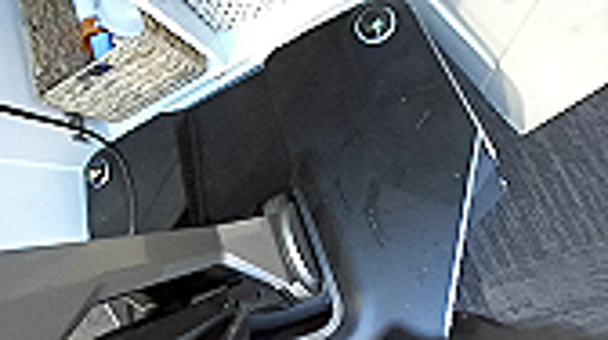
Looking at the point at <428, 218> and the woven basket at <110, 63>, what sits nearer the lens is the point at <428, 218>.
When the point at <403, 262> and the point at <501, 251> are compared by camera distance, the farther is the point at <501, 251>.
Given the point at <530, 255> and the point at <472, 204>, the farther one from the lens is the point at <530, 255>.
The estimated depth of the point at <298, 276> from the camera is 13.3 inches.
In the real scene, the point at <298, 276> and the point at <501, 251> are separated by 18.5 inches, point to point.
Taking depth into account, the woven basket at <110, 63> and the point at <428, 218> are 24.9 inches apart.
